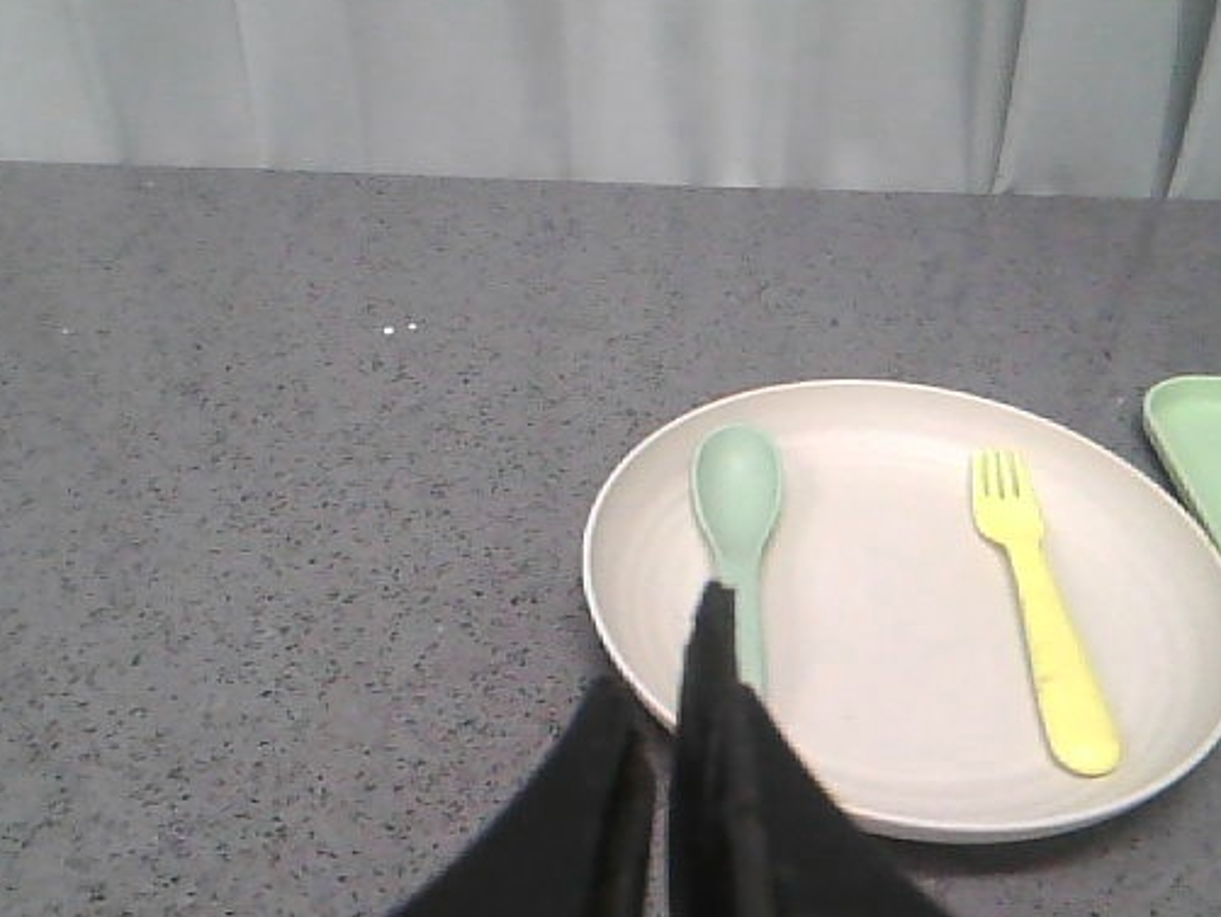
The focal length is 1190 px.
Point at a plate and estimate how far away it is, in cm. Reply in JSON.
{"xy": [896, 687], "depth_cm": 40.9}
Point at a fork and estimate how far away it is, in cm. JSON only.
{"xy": [1076, 716], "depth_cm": 38.6}
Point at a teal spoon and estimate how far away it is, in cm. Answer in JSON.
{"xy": [735, 475], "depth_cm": 46.7}
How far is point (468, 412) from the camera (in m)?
0.53
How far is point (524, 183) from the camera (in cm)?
72.5
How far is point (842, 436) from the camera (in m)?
0.51
